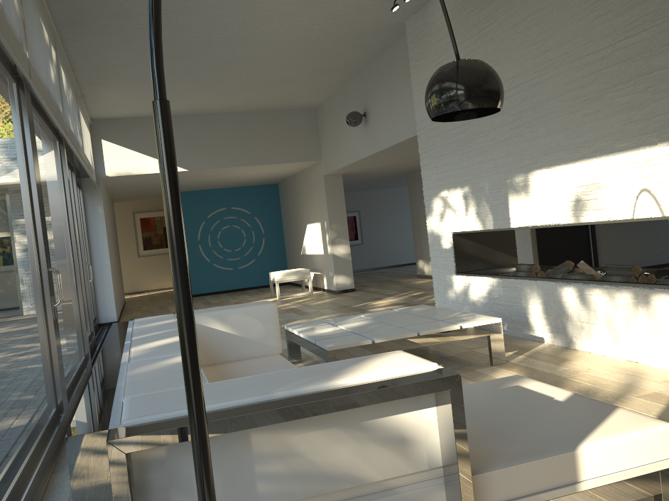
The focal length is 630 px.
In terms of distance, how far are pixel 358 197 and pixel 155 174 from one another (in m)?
6.47

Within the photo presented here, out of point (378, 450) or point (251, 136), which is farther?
point (251, 136)

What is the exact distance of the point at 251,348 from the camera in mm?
3388

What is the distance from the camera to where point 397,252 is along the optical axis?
1553 cm

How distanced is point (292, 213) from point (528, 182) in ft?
27.0

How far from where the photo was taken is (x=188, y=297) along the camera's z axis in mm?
884

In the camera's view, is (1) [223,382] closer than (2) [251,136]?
Yes

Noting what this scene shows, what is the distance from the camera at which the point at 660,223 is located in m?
8.90

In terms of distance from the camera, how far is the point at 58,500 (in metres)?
2.65

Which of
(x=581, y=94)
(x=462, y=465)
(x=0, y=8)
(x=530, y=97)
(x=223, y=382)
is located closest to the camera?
(x=462, y=465)

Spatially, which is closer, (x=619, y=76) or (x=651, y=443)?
(x=651, y=443)

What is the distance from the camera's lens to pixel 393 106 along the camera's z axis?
23.9ft

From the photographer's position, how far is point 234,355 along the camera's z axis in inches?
132

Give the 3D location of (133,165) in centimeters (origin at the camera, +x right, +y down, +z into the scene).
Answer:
(-300, -127, 940)

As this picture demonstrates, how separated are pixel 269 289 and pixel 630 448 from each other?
11290mm

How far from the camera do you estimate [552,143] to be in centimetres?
442

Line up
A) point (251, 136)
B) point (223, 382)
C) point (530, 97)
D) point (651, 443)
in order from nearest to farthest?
point (223, 382) < point (651, 443) < point (530, 97) < point (251, 136)

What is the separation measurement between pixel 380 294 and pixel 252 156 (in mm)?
2951

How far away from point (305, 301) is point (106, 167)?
357 cm

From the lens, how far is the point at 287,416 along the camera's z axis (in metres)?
1.33

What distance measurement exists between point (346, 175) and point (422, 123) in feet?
14.8

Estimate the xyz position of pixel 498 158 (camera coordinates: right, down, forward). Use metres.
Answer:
(1.31, -0.74, 5.07)

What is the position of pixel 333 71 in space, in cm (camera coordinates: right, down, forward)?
(-1, -229, 802)
